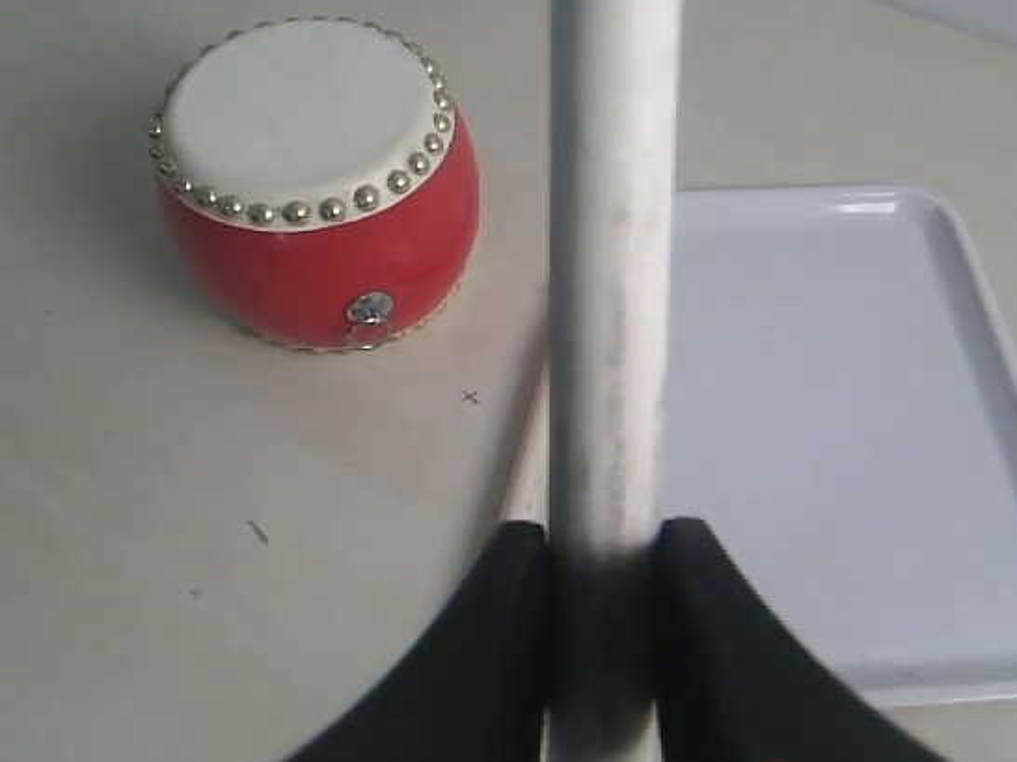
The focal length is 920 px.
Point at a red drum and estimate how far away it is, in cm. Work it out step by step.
Location: (311, 155)
Edge pixels: (247, 32), (394, 336)
Apparent span = √((394 - 247)² + (336 - 32)²) = 338 px
Physical span ≈ 14.5 cm
Depth = focal length × physical span / apparent span = 920 × 14.5 / 338 = 39.5 cm
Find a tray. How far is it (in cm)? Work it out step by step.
Location: (859, 444)
Edge pixels: (740, 190), (947, 702)
Apparent span = √((947 - 740)² + (702 - 190)²) = 552 px
Physical span ≈ 26.1 cm
Depth = focal length × physical span / apparent span = 920 × 26.1 / 552 = 43.5 cm
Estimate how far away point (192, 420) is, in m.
0.411
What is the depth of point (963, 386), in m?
0.430
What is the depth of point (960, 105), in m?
0.541
